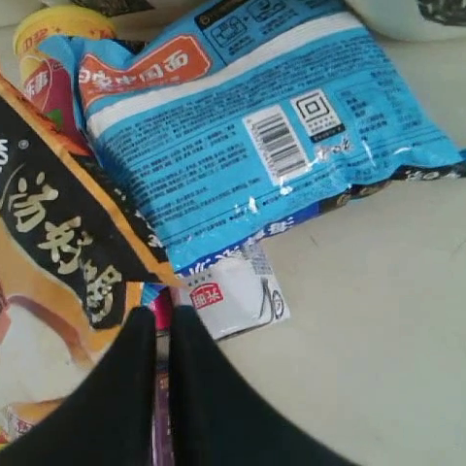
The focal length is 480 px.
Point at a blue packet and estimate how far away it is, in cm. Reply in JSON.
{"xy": [266, 111], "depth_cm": 21.1}
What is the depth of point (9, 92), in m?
0.245
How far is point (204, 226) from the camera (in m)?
0.206
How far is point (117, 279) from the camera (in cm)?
18.5
